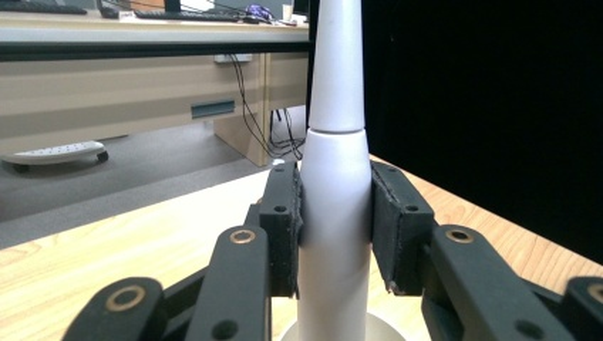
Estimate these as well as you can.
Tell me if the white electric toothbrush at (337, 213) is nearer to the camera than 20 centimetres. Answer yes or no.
Yes

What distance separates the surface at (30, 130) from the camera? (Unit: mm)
It's about 1049 millimetres away.

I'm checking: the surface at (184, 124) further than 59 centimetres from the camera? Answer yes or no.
Yes

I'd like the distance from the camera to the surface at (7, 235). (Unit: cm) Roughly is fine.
It's 113 centimetres away.

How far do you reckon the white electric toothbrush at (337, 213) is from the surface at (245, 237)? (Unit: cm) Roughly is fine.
My estimate is 3 centimetres.

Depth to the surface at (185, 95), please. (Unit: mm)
Maybe 1328 millimetres.

